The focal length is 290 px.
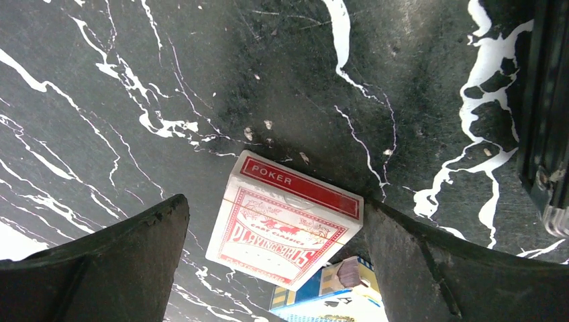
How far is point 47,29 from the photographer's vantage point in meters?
0.118

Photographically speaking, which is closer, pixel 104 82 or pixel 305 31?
pixel 305 31

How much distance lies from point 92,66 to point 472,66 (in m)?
0.149

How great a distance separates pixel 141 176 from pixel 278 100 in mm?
106

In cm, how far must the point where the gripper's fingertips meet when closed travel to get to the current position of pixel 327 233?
3.2

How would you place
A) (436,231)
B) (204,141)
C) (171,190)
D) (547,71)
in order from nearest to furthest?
(547,71) → (436,231) → (204,141) → (171,190)

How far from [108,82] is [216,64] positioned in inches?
2.19

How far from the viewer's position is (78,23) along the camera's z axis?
11.3cm

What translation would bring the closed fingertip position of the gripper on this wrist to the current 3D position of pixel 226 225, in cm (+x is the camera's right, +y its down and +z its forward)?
(-2.6, 1.6, 0.7)

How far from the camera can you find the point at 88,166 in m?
0.179

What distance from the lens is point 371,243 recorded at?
133mm

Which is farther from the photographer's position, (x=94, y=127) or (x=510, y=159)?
(x=94, y=127)

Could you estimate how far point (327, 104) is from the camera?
0.115 m

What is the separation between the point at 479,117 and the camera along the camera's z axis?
10.6cm

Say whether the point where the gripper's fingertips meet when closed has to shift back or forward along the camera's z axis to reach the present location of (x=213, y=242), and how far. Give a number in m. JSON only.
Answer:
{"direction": "forward", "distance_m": 0.024}

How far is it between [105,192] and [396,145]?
0.609 feet

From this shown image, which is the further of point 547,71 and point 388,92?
point 388,92

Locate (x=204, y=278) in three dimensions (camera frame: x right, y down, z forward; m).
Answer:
(-0.068, 0.104, 0.263)

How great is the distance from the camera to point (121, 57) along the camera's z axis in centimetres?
12.0

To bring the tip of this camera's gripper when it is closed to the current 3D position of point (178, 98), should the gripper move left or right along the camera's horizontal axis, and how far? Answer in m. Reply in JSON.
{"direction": "left", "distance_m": 0.043}

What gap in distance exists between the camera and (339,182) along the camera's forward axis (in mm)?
144

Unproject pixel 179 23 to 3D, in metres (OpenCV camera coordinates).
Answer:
(-0.036, -0.051, 0.105)

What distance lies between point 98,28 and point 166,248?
0.300 ft

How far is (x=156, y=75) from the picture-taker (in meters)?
0.123

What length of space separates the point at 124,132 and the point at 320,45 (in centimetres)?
11.1

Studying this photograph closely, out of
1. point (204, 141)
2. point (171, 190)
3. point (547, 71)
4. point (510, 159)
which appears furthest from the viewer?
point (171, 190)

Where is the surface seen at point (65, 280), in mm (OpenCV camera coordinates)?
(-47, 25, 62)
